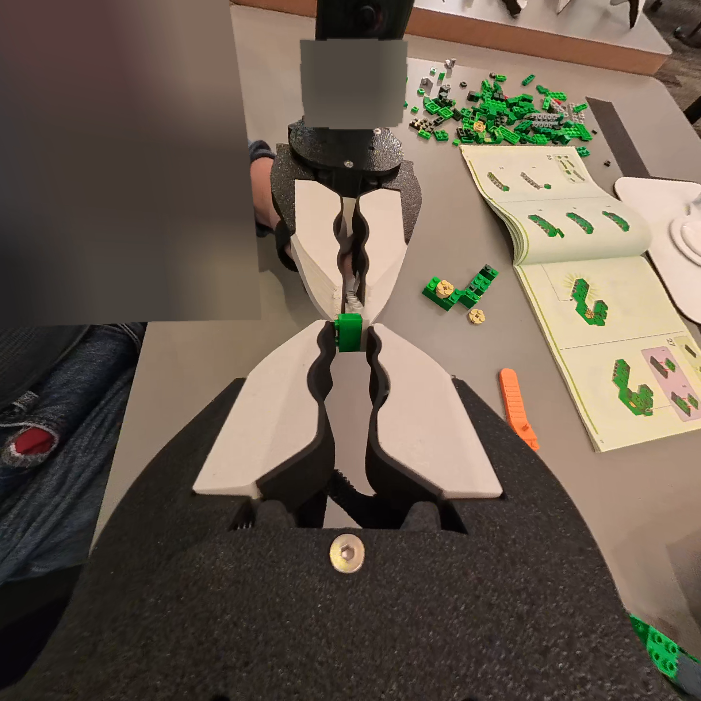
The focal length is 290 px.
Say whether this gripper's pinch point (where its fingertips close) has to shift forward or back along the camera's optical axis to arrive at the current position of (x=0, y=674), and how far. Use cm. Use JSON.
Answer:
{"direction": "forward", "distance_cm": 13.8}

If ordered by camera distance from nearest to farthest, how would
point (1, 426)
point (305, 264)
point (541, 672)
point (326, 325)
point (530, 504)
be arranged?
point (541, 672)
point (530, 504)
point (326, 325)
point (305, 264)
point (1, 426)

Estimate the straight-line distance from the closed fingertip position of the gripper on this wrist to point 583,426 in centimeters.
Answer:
25.7

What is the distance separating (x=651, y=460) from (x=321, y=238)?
341 mm

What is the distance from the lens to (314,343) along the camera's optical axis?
4.35 inches

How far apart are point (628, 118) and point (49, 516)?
2.937ft

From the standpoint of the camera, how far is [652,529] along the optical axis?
241 millimetres

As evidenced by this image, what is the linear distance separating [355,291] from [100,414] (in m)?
0.28

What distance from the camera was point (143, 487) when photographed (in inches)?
2.47

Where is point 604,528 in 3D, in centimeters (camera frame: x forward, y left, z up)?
(23.6, -20.4, -14.3)

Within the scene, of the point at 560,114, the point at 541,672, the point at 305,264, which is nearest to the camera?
the point at 541,672

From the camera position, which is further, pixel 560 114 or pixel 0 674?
pixel 560 114

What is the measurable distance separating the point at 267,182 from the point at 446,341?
210 mm

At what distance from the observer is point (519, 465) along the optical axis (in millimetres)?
68

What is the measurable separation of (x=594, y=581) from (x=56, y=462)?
14.20 inches

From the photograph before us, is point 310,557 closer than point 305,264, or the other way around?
point 310,557

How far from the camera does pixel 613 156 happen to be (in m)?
0.43

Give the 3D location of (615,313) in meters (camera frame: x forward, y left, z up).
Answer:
(0.317, -0.286, 0.040)

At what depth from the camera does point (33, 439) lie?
223 mm

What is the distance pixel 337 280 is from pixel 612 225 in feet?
1.22

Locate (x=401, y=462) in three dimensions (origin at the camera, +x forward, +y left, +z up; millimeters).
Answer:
(69, -12, -26)

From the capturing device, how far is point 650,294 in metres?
0.33

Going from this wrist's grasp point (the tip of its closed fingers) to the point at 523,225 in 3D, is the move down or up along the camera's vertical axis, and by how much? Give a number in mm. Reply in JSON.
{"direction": "up", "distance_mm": 123}

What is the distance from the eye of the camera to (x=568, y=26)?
1.634ft

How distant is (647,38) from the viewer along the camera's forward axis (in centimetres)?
52.4

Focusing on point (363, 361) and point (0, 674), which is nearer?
point (363, 361)

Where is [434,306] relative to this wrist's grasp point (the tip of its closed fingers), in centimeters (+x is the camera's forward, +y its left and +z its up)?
(14.9, -8.3, 3.4)
